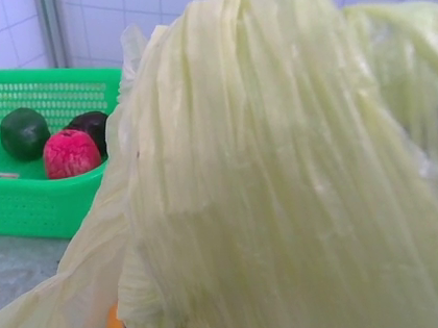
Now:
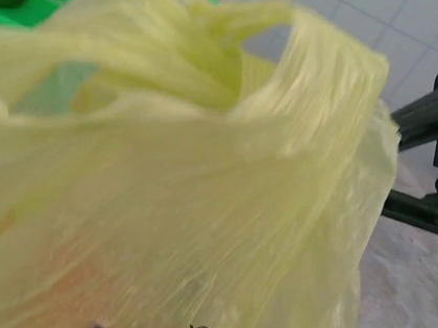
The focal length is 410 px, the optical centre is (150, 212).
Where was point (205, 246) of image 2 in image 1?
out of view
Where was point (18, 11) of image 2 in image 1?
out of view
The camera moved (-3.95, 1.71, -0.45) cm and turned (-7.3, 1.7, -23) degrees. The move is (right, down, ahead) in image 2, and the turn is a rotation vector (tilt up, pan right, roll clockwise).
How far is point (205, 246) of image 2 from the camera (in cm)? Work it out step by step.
In image 1: out of view, so can't triangulate
Depth by eye ≈ 12.0 cm
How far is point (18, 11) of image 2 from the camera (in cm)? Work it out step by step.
In image 1: out of view, so can't triangulate
Depth by eye ≈ 55.3 cm
